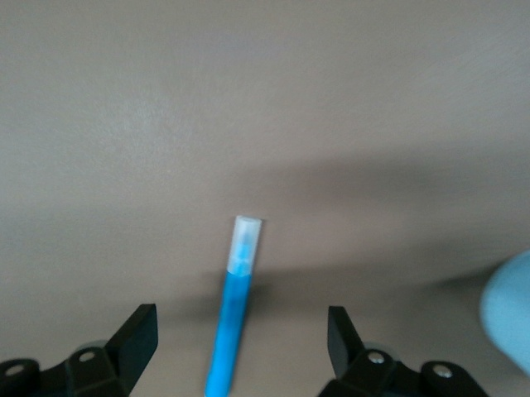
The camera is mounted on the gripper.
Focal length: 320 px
How far to the side of the end effector does the blue marker at (233, 307) lie?
Left by 1.1 centimeters

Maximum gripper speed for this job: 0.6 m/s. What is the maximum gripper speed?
The maximum gripper speed is 0.6 m/s.

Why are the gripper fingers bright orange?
They aren't orange; they're black.

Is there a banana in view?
No, there's no banana.

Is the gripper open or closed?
The gripper is open.

